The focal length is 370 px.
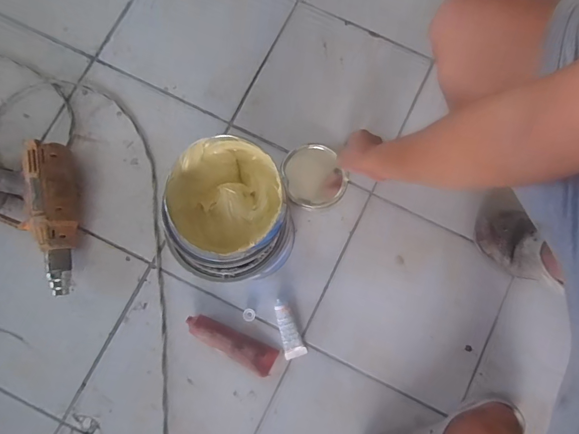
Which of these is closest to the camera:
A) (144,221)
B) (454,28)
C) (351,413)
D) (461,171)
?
(461,171)

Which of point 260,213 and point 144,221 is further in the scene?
point 144,221

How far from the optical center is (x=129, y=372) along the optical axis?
0.669 meters

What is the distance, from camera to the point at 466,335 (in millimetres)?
662

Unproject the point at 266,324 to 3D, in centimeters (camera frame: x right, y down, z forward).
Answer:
(-4.0, 19.3, 67.2)

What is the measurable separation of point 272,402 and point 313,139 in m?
0.489

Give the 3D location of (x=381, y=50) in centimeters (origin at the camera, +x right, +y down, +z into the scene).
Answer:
(19.0, -34.4, 75.5)

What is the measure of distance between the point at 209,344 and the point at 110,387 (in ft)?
0.611

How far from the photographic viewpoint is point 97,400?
0.669 m

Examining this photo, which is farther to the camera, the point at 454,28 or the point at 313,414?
the point at 313,414

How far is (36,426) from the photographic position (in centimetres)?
67.5

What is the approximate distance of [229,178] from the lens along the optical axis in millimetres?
464

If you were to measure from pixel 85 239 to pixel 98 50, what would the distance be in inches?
15.35

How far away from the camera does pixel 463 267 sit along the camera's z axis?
0.679 metres

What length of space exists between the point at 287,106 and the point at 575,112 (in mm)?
551

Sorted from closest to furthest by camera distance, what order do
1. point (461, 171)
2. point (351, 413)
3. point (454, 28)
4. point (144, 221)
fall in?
1. point (461, 171)
2. point (454, 28)
3. point (351, 413)
4. point (144, 221)

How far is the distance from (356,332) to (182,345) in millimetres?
311

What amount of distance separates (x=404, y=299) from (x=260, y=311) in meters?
0.267

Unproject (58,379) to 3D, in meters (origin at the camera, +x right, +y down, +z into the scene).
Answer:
(-0.406, 0.287, 0.685)

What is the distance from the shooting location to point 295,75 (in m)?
0.757

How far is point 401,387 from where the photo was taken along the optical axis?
2.131 ft

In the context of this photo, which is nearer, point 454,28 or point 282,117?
point 454,28

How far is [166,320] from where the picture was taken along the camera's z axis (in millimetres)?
684
